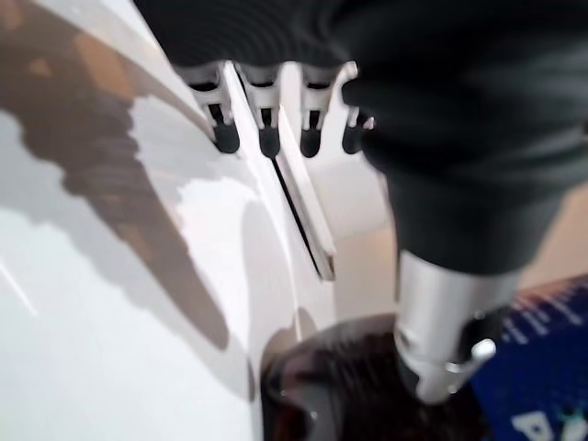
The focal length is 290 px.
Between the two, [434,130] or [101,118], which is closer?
[434,130]

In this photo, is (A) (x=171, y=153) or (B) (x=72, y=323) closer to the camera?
(B) (x=72, y=323)

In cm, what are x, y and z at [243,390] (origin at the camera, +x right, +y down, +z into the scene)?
(-2.4, 6.3, 11.9)

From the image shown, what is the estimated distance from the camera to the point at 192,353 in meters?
0.10

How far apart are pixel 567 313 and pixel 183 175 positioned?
0.525 ft

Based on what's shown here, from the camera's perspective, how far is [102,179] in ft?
0.27

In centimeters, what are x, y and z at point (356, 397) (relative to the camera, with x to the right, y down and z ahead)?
(2.2, 6.3, 11.3)

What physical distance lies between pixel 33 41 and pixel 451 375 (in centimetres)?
14.7

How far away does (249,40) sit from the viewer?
68 millimetres

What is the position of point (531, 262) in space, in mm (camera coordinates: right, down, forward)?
(52, 6, 65)

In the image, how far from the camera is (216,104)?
5.10 inches

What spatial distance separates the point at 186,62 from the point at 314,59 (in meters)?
0.04

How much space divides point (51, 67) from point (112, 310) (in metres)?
0.07

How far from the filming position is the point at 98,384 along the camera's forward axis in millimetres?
65

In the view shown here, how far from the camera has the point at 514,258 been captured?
0.205 feet

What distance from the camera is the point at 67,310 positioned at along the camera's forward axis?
0.06m

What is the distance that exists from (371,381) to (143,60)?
158mm

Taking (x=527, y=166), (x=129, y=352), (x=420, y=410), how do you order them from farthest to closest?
(x=420, y=410)
(x=129, y=352)
(x=527, y=166)

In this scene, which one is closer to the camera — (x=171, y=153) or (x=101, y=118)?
(x=101, y=118)

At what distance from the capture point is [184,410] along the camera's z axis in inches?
3.39

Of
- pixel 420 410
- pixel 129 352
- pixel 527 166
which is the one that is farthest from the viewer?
pixel 420 410

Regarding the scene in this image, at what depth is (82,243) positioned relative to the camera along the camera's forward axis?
0.230 ft

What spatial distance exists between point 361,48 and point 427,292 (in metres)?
0.06
